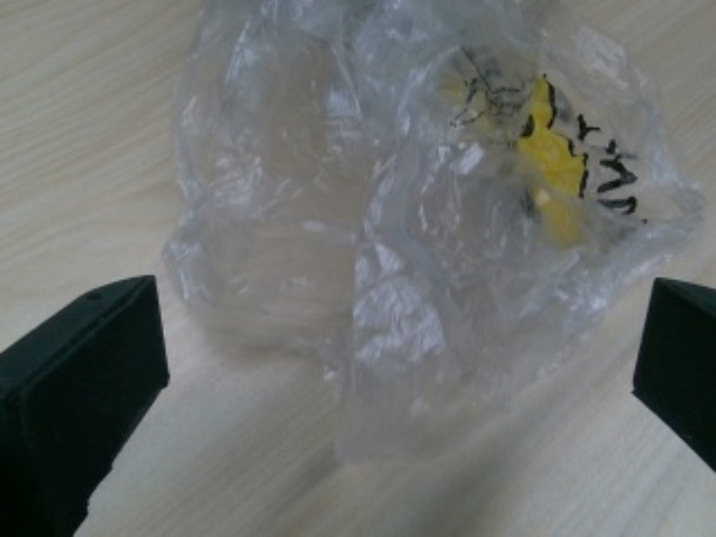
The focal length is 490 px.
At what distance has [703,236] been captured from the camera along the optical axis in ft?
0.560

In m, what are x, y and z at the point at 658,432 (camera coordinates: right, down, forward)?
(0.083, 0.046, 0.134)

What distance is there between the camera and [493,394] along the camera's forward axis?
0.445 ft

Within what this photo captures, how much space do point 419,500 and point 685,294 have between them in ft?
0.262

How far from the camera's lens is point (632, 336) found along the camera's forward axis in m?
0.149

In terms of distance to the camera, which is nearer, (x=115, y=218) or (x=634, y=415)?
(x=634, y=415)

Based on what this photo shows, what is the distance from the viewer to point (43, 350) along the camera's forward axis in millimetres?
66

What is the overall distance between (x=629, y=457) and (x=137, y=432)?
13.4 cm

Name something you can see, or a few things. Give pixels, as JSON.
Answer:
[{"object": "bag", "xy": [419, 213]}]

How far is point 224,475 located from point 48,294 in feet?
0.276

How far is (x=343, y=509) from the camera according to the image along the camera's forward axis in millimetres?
122

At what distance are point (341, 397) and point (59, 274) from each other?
4.02 inches

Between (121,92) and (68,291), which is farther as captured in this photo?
(121,92)

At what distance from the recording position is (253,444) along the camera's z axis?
0.427 feet

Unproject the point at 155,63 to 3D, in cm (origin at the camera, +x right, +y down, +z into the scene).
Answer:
(-9.2, -9.3, 21.7)

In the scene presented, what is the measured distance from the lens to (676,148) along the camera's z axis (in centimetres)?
19.3

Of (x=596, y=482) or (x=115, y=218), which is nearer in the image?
(x=596, y=482)

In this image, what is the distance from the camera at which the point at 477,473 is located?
127 millimetres
